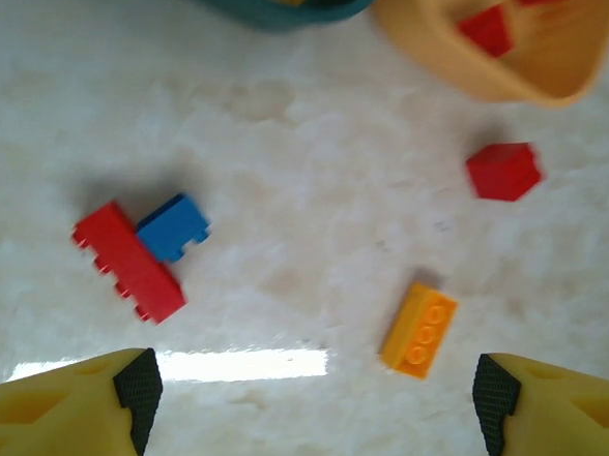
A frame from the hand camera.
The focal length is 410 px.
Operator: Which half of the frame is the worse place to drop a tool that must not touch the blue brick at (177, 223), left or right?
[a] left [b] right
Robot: [a] left
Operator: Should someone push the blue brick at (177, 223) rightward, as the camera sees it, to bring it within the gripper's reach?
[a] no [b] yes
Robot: [b] yes
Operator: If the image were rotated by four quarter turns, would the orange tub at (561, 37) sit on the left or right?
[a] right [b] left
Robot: [a] right
